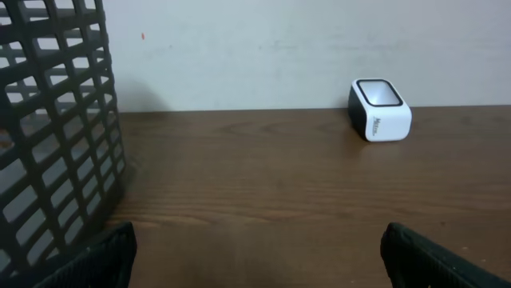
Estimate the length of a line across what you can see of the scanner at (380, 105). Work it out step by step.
True span ≈ 12.5 cm
Endpoints: (380, 78), (380, 142)
Span in the image = 142 - 78 = 64 px
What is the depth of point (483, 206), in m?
0.346
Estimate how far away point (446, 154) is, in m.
0.455
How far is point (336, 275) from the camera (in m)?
0.260
